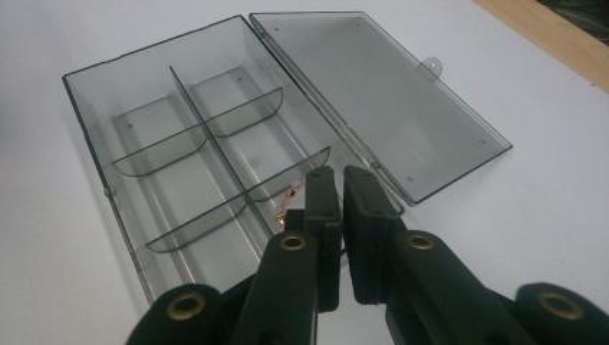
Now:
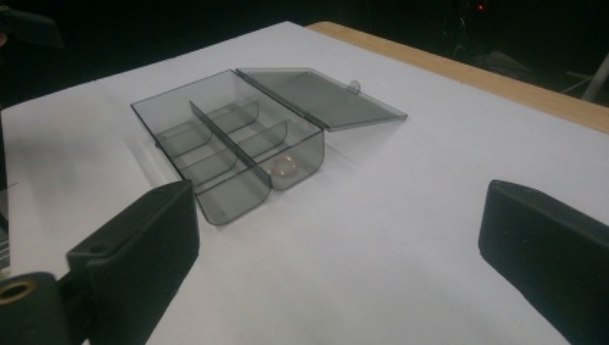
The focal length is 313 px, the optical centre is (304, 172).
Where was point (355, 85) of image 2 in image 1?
[433, 66]
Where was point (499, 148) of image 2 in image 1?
out of view
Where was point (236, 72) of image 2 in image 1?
[250, 25]
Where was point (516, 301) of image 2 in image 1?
out of view
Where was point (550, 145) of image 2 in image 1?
out of view
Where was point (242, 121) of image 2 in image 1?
[255, 115]
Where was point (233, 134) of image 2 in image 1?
[240, 136]
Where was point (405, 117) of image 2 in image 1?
[509, 148]
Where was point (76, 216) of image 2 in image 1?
out of view
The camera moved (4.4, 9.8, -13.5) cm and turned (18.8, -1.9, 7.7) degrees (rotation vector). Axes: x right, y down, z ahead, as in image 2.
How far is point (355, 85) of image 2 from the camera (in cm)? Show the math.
In image 1: (433, 66)
Lens distortion: small
Corrected for the turn = (433, 66) rotated by (-18.8, 1.9, -7.7) degrees = (429, 156)
Parallax in x = 429 − 355 = 74 px
Pixels from centre = 429 − 304 = 125 px
Depth = (focal length × move right − pixels from centre × move ahead) / parallax = (313 × 4.4 − 125 × (-13.5)) / 74 = (1377.2 − (-1687.5)) / 74 = 3064.7 / 74 = 41.4 cm
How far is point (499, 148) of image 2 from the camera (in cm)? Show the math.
In image 1: out of view, so can't triangulate
Estimated depth ≈ 31.2 cm
